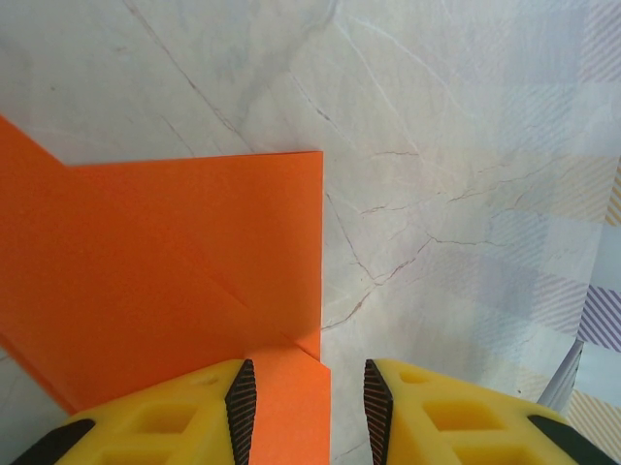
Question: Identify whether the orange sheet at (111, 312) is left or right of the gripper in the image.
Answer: left

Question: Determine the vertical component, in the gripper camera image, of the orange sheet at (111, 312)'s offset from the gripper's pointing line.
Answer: up: 1.2in

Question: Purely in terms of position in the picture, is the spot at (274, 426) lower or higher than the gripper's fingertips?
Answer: lower

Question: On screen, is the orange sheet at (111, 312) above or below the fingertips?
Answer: above

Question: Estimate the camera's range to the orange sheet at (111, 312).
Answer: 2.7in

